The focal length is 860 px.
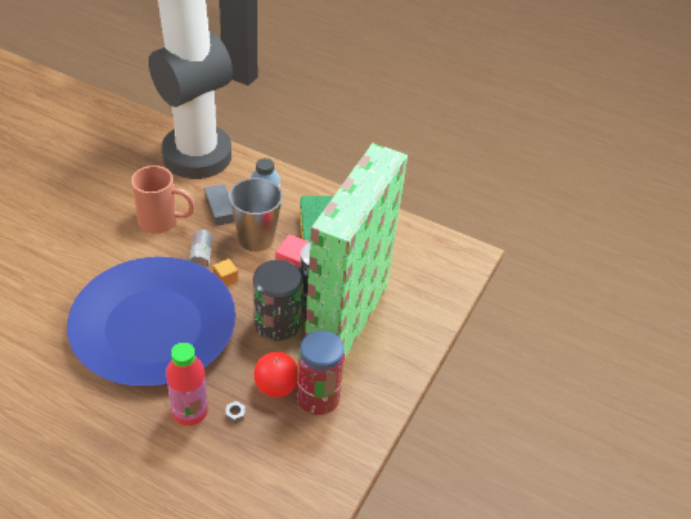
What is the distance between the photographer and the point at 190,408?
116.9 cm

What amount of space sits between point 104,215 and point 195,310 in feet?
0.898

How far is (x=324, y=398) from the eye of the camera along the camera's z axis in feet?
3.913

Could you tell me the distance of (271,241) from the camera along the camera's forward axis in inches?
56.69

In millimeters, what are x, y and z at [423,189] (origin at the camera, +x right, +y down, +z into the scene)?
(267, -241, 2964)

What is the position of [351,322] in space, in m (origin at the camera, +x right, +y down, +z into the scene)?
(0.009, 0.091, 1.251)

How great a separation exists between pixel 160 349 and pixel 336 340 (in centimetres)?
29.1

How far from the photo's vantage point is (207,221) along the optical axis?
1.480 meters

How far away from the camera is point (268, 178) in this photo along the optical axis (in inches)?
56.68

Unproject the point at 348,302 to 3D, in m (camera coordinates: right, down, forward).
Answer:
(0.004, 0.059, 1.188)

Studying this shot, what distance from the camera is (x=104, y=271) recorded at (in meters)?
1.355

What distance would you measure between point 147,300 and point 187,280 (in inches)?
2.77

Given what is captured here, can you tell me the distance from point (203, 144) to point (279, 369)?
0.508 m

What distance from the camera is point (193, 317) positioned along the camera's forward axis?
132.8 cm

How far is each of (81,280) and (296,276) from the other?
0.368m

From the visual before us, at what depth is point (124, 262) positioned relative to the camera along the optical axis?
137.1 cm

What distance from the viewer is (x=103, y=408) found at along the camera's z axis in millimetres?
1211
